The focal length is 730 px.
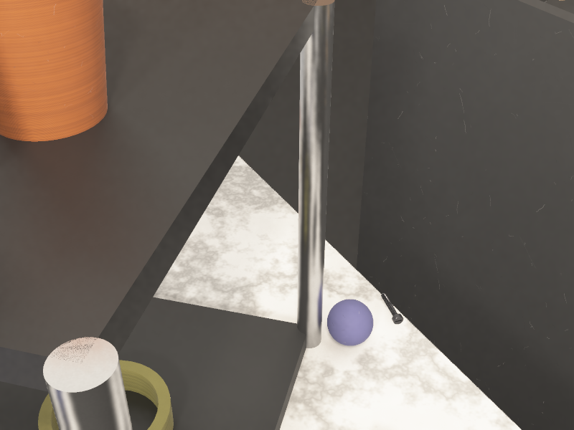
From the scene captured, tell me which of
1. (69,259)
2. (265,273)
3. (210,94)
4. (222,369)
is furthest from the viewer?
(265,273)

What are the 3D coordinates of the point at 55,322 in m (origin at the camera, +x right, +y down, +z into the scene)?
(-0.072, 0.033, 0.225)

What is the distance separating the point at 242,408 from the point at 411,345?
6.50 inches

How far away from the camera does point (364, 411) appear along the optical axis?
1.876ft

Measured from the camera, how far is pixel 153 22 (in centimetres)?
42.6

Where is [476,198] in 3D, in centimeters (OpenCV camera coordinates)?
(24.5, -2.2, 94.2)

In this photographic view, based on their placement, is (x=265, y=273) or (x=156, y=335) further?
(x=265, y=273)

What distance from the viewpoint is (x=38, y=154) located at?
30.6 cm

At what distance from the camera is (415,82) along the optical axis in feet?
3.213

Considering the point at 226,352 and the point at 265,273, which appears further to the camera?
the point at 265,273

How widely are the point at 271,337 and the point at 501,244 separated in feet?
1.405

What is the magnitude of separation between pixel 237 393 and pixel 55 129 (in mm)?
314

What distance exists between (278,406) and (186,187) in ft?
1.030

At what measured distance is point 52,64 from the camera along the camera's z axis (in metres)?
0.293

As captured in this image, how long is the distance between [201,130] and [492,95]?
0.615 meters

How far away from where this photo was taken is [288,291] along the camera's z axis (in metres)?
0.686

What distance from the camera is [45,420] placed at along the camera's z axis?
515mm

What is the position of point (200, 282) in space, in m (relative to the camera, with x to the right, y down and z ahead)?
(-0.083, 0.065, 0.696)

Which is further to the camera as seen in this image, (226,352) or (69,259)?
(226,352)

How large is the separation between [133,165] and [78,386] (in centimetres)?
11.7

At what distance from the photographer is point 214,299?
67.6cm

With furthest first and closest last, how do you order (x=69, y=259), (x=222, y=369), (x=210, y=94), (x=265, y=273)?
1. (x=265, y=273)
2. (x=222, y=369)
3. (x=210, y=94)
4. (x=69, y=259)

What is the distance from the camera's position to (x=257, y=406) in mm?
555
